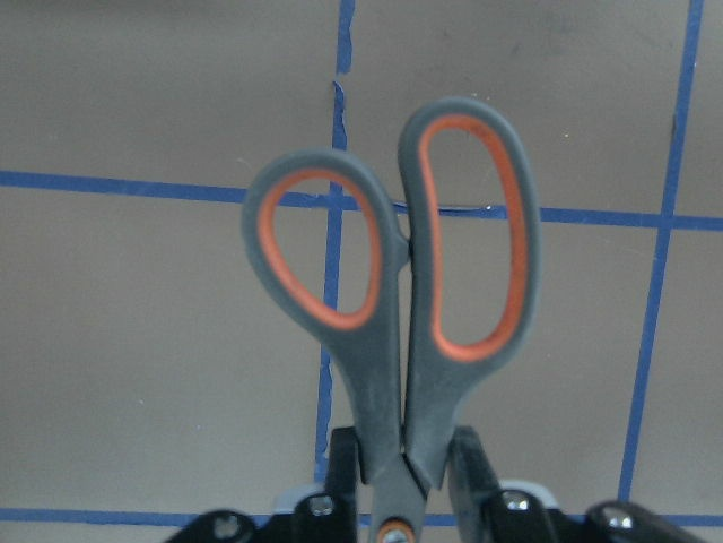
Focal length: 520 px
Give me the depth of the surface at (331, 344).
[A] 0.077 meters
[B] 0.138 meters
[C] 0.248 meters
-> B
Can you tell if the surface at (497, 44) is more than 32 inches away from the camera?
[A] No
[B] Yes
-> A
